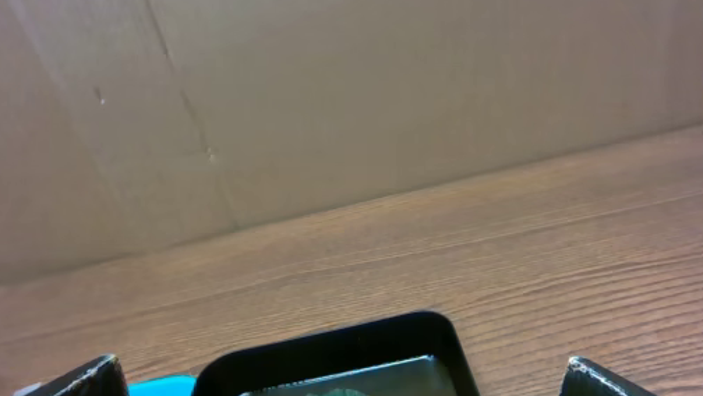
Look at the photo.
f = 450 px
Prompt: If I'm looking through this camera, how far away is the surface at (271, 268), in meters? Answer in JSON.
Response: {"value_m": 0.522}

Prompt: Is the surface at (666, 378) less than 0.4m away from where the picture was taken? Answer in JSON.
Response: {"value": true}

